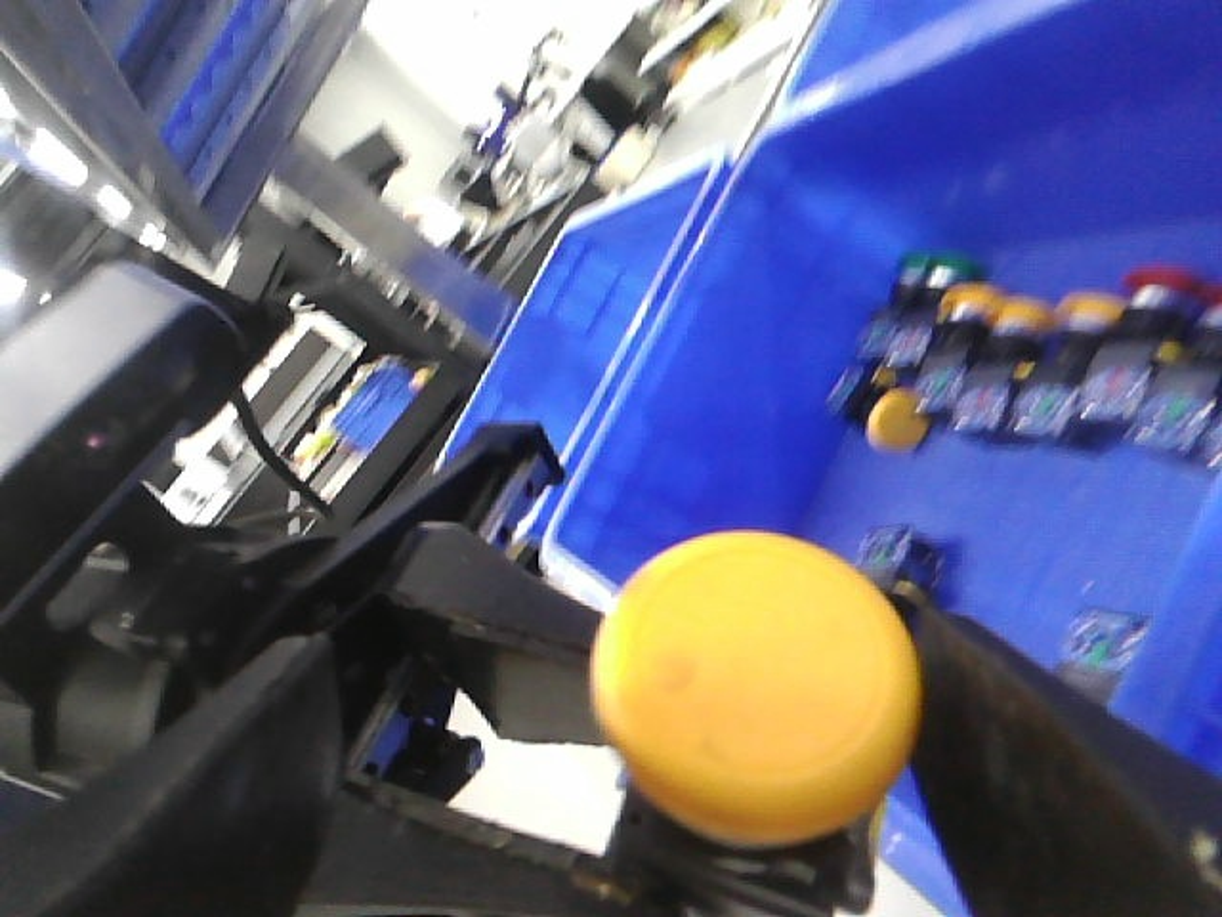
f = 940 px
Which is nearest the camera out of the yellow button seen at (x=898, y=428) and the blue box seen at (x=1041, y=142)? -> blue box
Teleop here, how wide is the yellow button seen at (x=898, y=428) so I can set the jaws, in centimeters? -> 4
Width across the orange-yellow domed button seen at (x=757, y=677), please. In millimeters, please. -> 35
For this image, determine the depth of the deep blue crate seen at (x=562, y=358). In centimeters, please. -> 103
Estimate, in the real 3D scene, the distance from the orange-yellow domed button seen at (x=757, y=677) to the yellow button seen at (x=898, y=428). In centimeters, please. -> 49
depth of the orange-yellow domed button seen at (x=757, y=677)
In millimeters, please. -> 105
